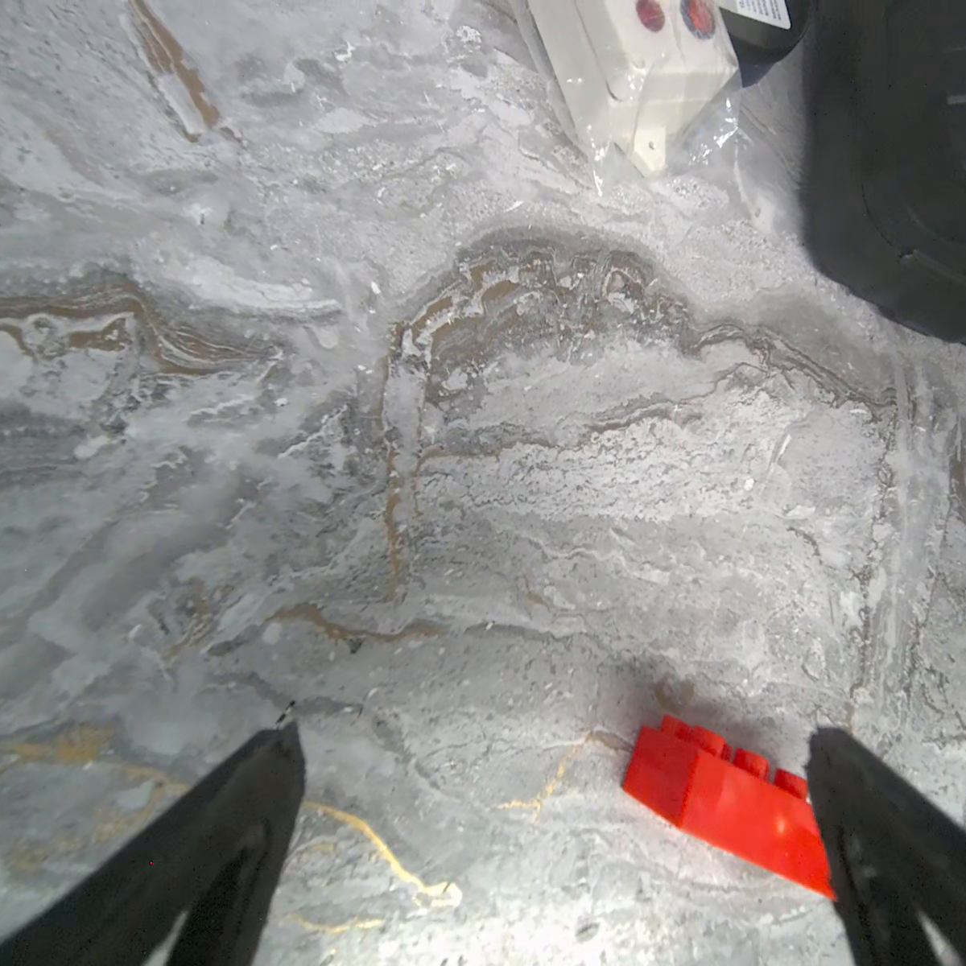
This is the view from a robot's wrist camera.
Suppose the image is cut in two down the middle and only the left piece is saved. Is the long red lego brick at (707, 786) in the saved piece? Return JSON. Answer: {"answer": "no"}
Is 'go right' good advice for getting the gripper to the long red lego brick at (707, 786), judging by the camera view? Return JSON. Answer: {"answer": "yes"}
